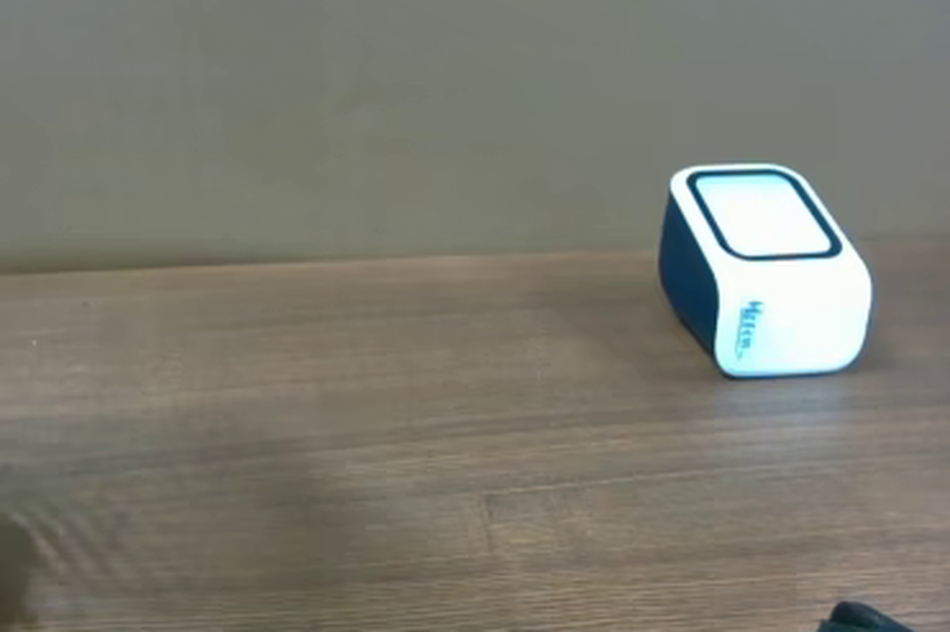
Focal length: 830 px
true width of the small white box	12 cm
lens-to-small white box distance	45 cm
